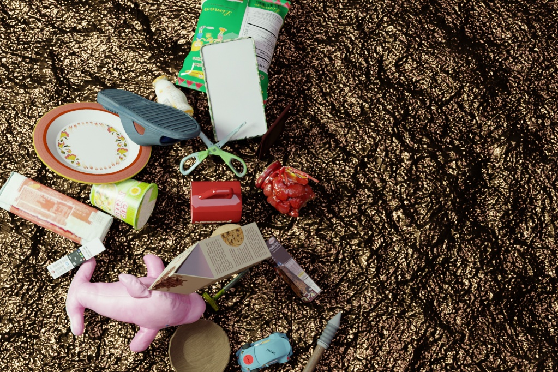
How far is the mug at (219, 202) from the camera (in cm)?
98.2
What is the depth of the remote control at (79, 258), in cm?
96.7
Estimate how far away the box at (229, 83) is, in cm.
103.0
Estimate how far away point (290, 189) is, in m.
0.96
